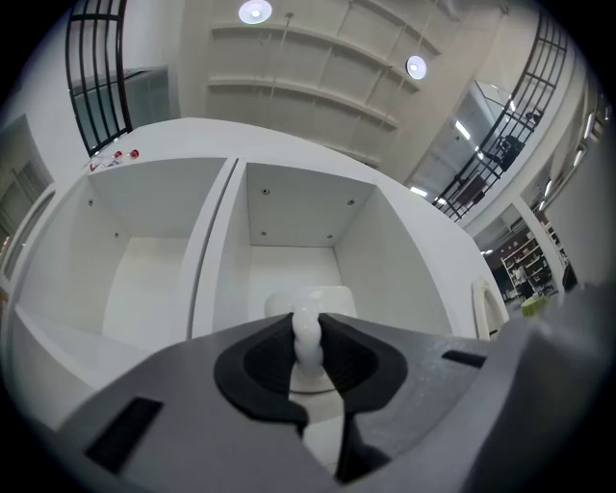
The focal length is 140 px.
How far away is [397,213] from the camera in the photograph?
0.774ft

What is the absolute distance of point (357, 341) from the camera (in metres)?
0.061

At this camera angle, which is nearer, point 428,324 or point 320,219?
point 428,324

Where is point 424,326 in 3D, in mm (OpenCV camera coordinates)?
(170, 120, 162)

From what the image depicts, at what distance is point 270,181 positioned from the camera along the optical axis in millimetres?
247

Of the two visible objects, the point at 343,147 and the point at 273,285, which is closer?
the point at 273,285

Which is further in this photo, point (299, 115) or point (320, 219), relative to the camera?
point (299, 115)

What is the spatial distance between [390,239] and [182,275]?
29.9 centimetres

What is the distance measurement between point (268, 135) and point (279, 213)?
3.805 feet

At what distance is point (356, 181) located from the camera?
271 mm

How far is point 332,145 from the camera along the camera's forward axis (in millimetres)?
4591

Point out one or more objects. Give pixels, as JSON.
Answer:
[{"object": "glossy white ceramic cup", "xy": [331, 298]}]

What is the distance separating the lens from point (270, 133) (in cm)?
109.6

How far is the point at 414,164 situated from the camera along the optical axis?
12.603 ft

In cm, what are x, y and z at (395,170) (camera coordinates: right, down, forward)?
(323.3, -274.1, 462.3)

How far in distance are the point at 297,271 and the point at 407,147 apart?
601.7cm

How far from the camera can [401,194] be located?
102.8 centimetres

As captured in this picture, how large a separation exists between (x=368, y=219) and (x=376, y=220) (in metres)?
0.029
